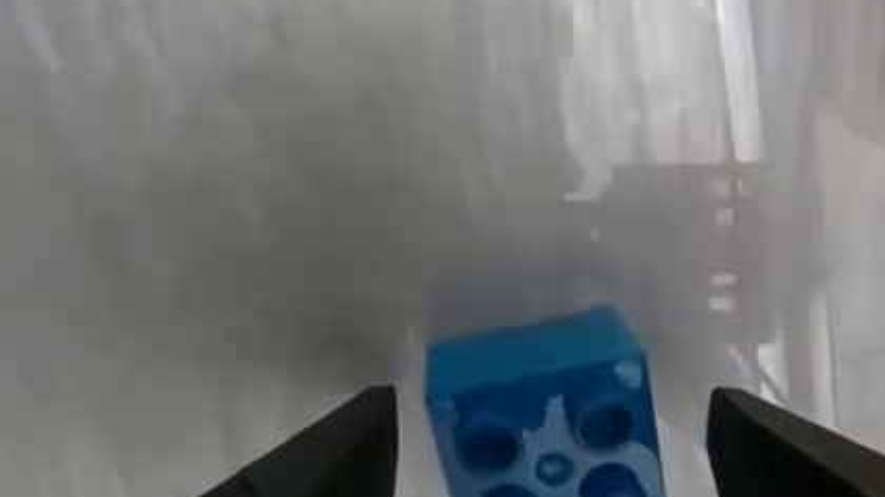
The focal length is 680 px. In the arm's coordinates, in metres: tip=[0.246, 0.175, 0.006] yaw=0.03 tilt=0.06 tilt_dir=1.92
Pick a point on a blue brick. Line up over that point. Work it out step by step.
Blue brick: pixel (538, 394)
Going straight down, the gripper lands at: (556, 419)
Offset right in the image: about -0.003 m
Offset up in the image: about 0.008 m
Image right, in the arm's axes = (cos(yaw), sin(yaw)) = (cos(0.03), sin(0.03)) = (1.000, 0.030)
Image up, in the arm's axes = (-sin(yaw), cos(yaw)) = (-0.030, 1.000)
Move = offset right * image right + offset up * image up = -0.003 * (1.000, 0.030) + 0.008 * (-0.030, 1.000) = (-0.003, 0.008) m
New position = tip + move = (0.246, 0.175) + (-0.003, 0.008) = (0.243, 0.183) m
Length of the move = sqrt((-0.003)^2 + 0.008^2) = 0.009 m
Already lined up (within 0.02 m)? 0.009 < 0.02, so yes
